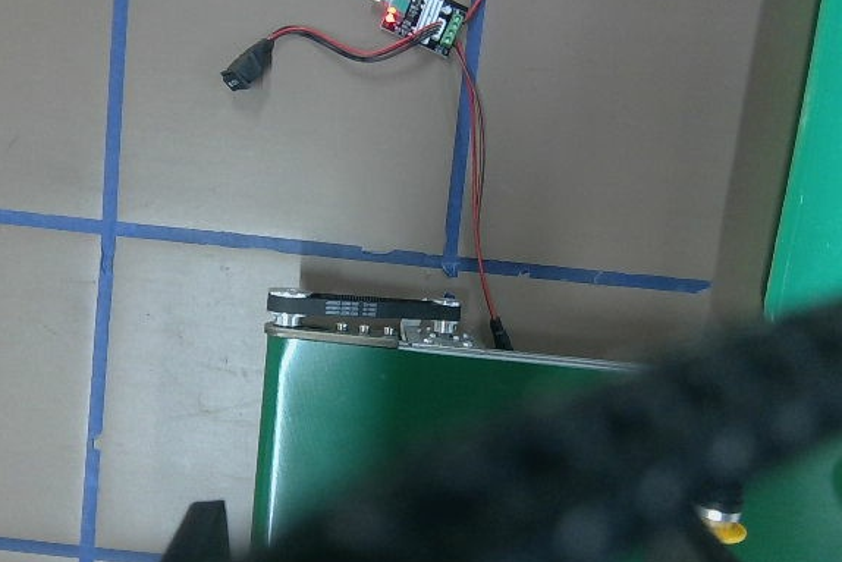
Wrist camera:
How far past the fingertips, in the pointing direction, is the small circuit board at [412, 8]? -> roughly 31.6 centimeters
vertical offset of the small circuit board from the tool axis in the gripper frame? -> up by 19.6 centimeters
